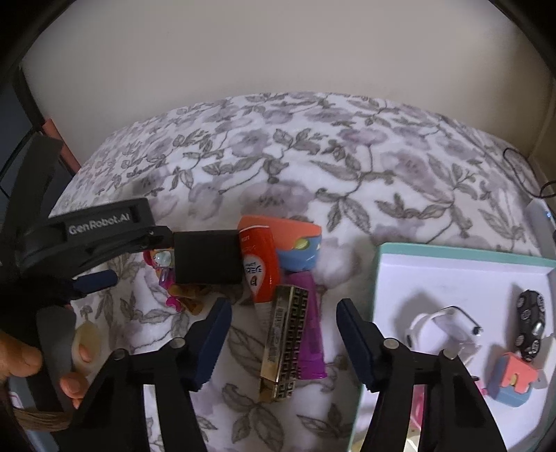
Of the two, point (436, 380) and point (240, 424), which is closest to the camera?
point (436, 380)
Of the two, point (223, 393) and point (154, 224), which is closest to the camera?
point (154, 224)
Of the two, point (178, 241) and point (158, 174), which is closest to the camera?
point (178, 241)
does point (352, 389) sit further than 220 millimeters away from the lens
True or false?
false
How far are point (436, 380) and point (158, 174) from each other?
approx. 365 millimeters
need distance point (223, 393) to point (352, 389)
approx. 94 millimeters
